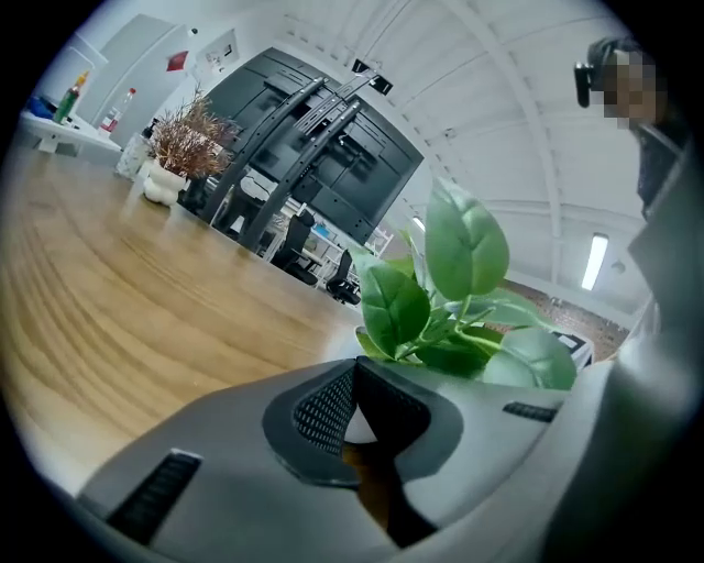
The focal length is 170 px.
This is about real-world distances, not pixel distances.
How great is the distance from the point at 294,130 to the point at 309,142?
0.095 meters

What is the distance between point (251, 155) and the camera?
49.5cm

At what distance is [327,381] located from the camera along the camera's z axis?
0.077 metres

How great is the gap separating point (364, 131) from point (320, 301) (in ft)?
2.568

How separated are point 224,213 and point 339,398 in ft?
6.390

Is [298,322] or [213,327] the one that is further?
[298,322]

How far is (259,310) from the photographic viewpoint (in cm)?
22.6

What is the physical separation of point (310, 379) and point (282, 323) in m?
0.185

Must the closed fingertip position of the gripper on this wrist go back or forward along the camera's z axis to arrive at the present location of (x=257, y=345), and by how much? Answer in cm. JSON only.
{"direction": "forward", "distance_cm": 5.4}

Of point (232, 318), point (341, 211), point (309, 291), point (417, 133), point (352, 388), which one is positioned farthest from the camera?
point (417, 133)

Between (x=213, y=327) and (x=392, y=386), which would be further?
(x=213, y=327)

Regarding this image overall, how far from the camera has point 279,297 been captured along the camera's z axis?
1.038 ft

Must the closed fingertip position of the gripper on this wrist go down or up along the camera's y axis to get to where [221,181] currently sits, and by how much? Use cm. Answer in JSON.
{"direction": "up", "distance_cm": 42.9}

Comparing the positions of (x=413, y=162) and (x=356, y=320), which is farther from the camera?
(x=413, y=162)

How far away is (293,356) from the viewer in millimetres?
187

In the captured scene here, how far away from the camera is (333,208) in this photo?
0.728 m

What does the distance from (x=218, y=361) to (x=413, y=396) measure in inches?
6.07

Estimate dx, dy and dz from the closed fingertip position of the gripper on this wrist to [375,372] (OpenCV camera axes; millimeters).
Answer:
(5, -1, -22)

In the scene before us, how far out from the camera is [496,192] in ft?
6.066

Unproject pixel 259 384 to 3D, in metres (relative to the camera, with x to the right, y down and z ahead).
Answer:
(-0.047, 0.052, 0.069)

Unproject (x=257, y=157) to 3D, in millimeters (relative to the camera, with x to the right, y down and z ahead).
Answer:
(-409, -528, 556)

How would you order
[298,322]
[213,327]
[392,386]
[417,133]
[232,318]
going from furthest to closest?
[417,133] → [298,322] → [232,318] → [213,327] → [392,386]

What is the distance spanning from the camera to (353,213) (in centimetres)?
77.1

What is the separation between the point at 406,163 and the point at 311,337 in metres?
1.013

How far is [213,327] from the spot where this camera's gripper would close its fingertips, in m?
0.157

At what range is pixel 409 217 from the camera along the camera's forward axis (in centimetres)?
397.9

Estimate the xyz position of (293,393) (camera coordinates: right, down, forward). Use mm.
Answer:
(-27, 50, 63)
